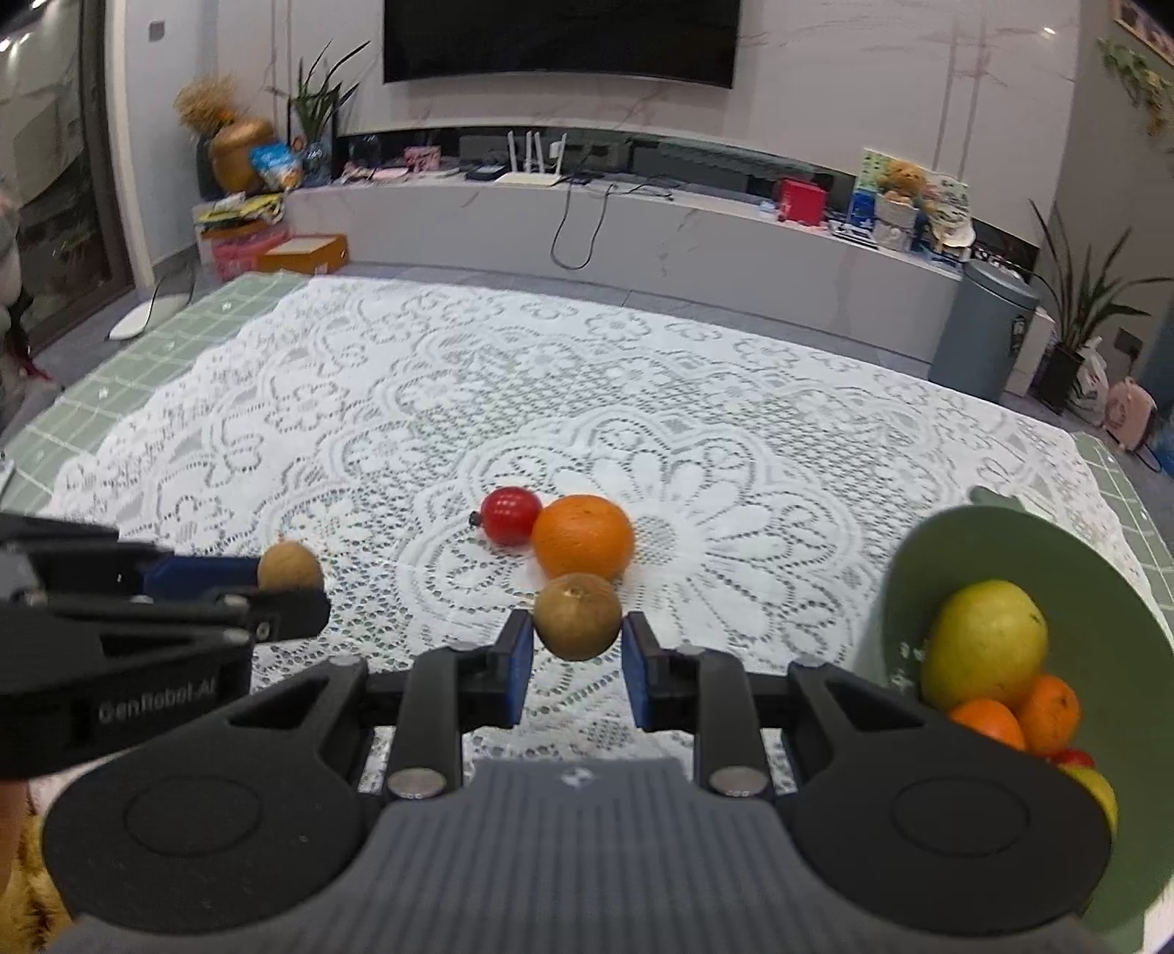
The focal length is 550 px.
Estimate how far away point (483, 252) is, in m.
1.696
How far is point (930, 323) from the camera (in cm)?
140.6
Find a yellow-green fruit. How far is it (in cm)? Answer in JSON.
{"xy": [984, 646], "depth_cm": 18.1}
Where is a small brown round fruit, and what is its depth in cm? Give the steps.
Pixel: (577, 616)
Edge pixels: (565, 576), (592, 658)
Size in the image = sqrt((592 - 565)^2 + (658 - 576)^2) = 86 px
Actual size ≈ 2.4 cm
Depth = focal length * actual size / size in the image = 550 * 2.4 / 86 = 15.3 cm
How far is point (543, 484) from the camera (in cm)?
32.4
